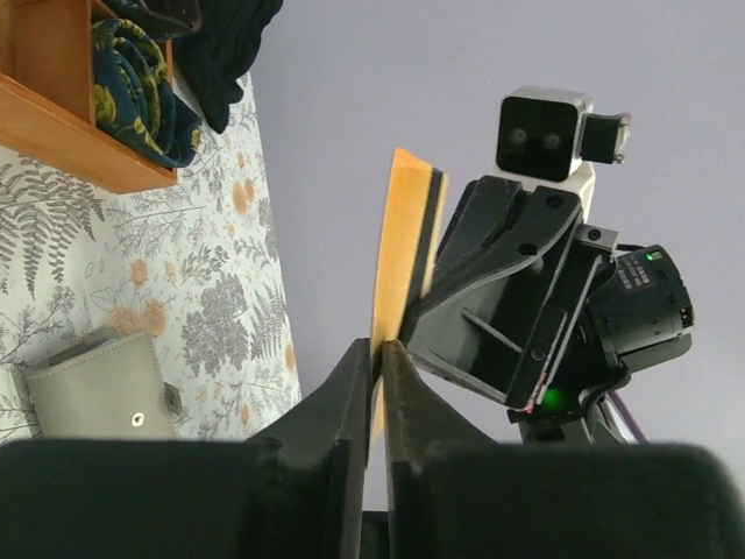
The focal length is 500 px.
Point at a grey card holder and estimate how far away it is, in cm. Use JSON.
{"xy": [103, 395], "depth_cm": 28.9}
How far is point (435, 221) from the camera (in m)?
0.16
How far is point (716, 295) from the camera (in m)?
0.70
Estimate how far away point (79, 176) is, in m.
0.33
